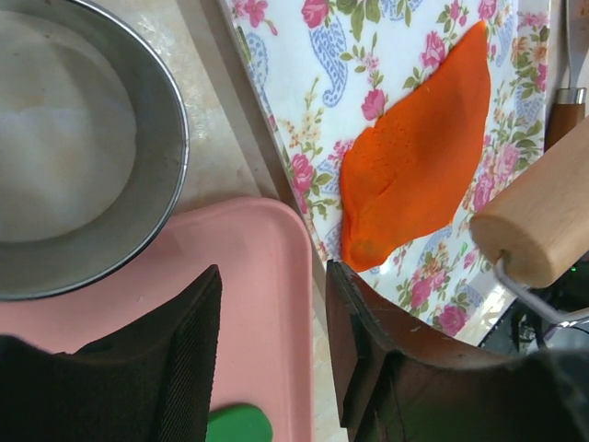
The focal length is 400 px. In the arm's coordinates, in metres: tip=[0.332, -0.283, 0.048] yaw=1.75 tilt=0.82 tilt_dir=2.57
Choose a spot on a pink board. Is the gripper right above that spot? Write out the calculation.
Pink board: at (244, 234)
Spot straight below the gripper: (238, 249)
Error right in the picture ≈ 0.003 m
Error up in the picture ≈ 0.007 m
Picture right, in the arm's axes = (cos(yaw), sin(yaw)) = (cos(1.75), sin(1.75)) = (-0.178, 0.984)
Picture up, in the arm's axes = (-sin(yaw), cos(yaw)) = (-0.984, -0.178)
Move = error right × picture right + error up × picture up = 0.003 × (-0.178, 0.984) + 0.007 × (-0.984, -0.178) = (-0.007, 0.002) m
Goal = tip + move = (0.332, -0.283) + (-0.007, 0.002) = (0.325, -0.281) m
Length of the move = √((-0.007)² + 0.002²) = 0.007 m
Lined up (within 0.02 m)? 0.007 < 0.02, so yes
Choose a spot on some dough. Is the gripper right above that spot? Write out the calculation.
Dough: at (10, 129)
Spot straight below the gripper: (238, 249)
Error right in the picture ≈ -0.075 m
Error up in the picture ≈ 0.054 m
Picture right, in the arm's axes = (cos(yaw), sin(yaw)) = (cos(1.75), sin(1.75)) = (-0.178, 0.984)
Picture up, in the arm's axes = (-sin(yaw), cos(yaw)) = (-0.984, -0.178)
Move = error right × picture right + error up × picture up = -0.075 × (-0.178, 0.984) + 0.054 × (-0.984, -0.178) = (-0.040, -0.083) m
Goal = tip + move = (0.332, -0.283) + (-0.040, -0.083) = (0.292, -0.366) m
Length of the move = √((-0.040)² + (-0.083)²) = 0.092 m
Lined up (within 0.02 m)? 0.092 ≥ 0.02, so no
